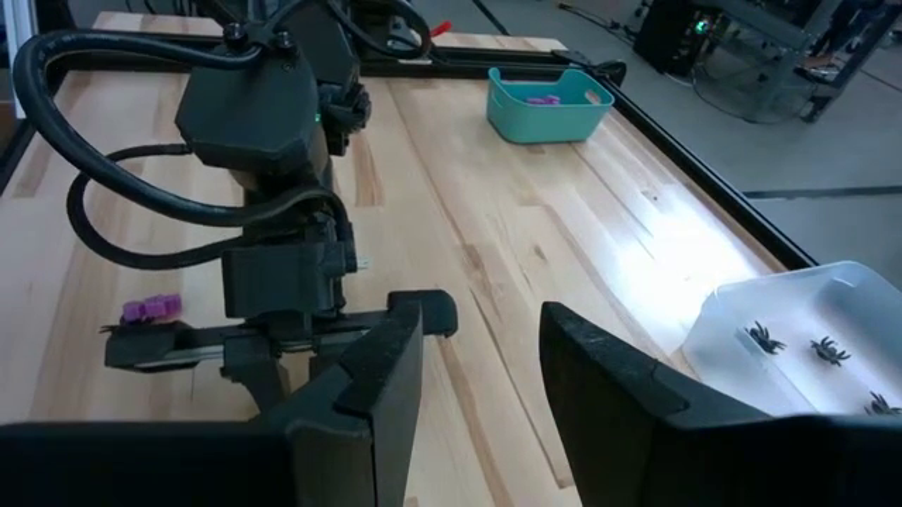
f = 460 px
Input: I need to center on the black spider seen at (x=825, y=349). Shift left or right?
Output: right
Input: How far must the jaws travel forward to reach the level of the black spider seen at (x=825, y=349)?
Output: approximately 24.7 cm
